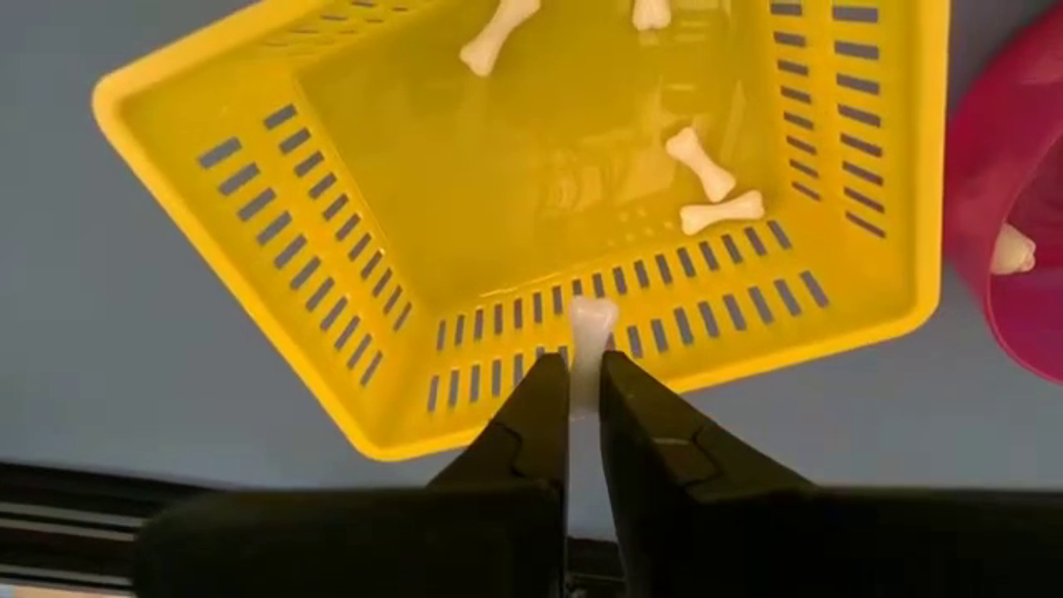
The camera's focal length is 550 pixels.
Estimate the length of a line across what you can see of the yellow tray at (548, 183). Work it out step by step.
Actual size ≈ 16.2 cm
Edge pixels: (181, 230), (940, 230)
Size in pixels = 940 − 181 = 759 px
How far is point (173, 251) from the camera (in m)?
0.183
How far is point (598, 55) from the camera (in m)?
0.146
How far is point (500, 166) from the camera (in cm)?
16.3
